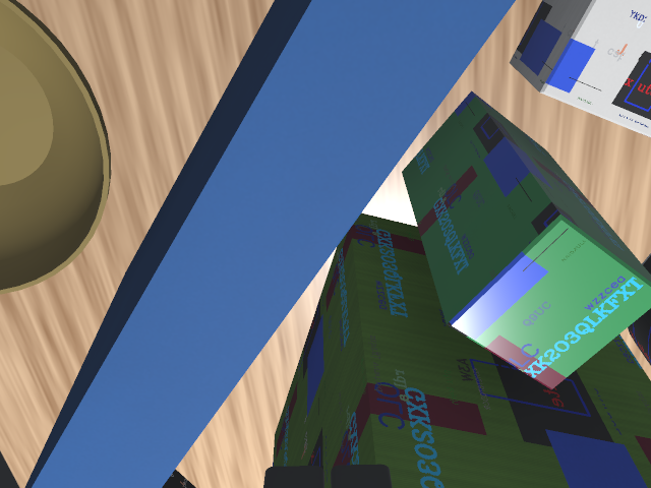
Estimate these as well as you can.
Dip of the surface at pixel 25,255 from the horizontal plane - 56°
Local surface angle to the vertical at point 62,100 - 54°
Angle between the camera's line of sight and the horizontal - 60°
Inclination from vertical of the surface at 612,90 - 90°
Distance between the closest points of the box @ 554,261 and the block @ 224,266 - 5 cm
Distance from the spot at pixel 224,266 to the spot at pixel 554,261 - 8 cm
